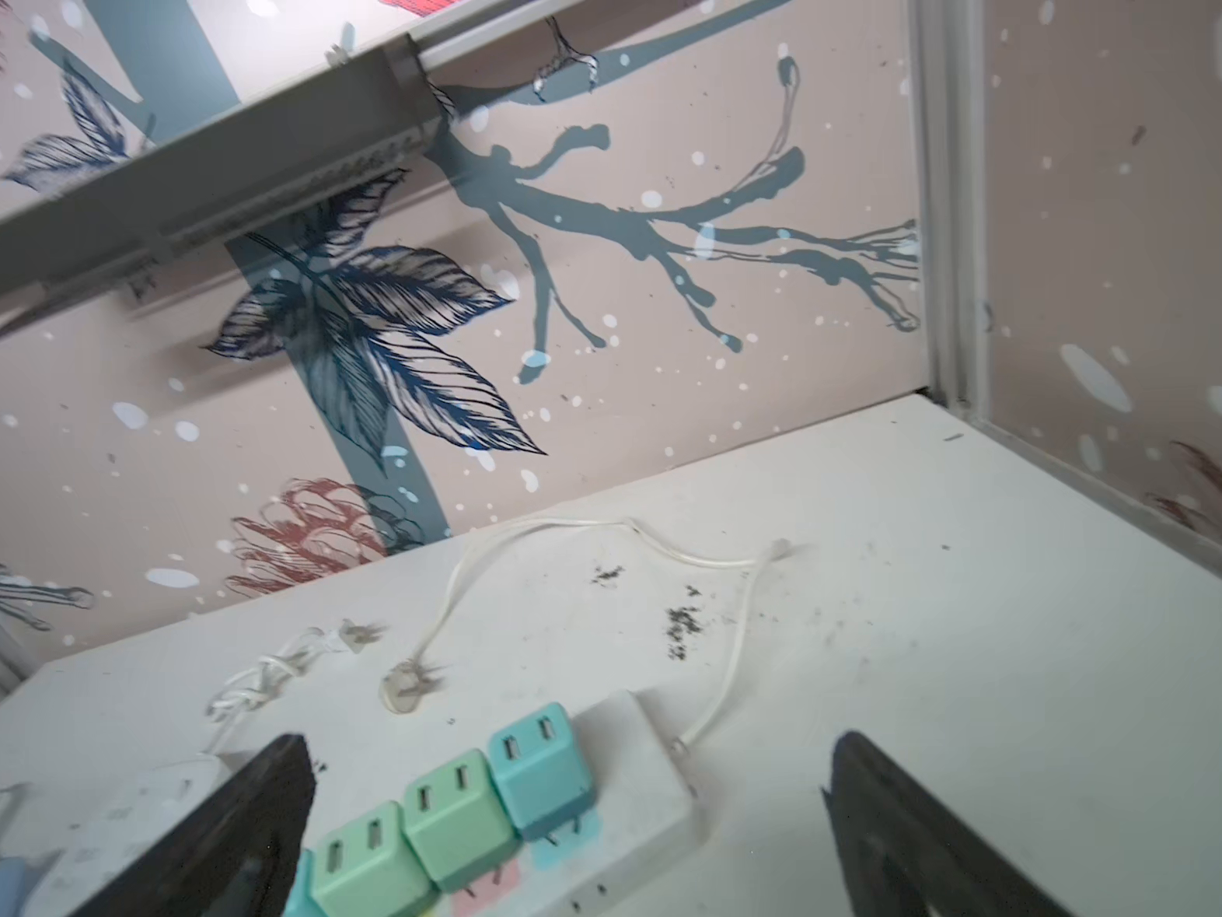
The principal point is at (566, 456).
- Tell me the x, y and z of the white power strip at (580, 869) as seen from the camera, in millimetres, with x right, y down, z forward.
= (5, 175, 238)
